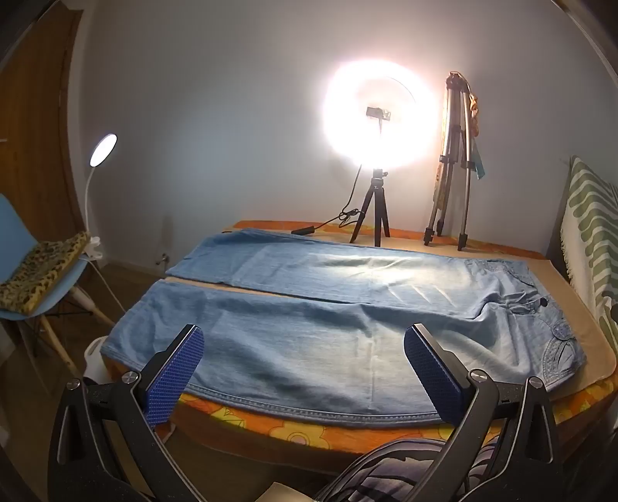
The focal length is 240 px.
<question>Looking at this photo, is the folded silver tripod seen at x=450, y=173 or the surface at x=477, y=321 farther from where the picture was taken?</question>
<answer>folded silver tripod seen at x=450, y=173</answer>
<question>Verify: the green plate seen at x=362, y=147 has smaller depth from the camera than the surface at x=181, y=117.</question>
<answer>no green plate in view</answer>
<question>Work out how far the surface at x=129, y=219 is from the camera's viewpoint. (Unit: millimeters)</question>
<answer>949</answer>
<question>Please report the distance between the lens and the surface at x=171, y=165. (Unit: millimeters)</question>
<answer>755</answer>
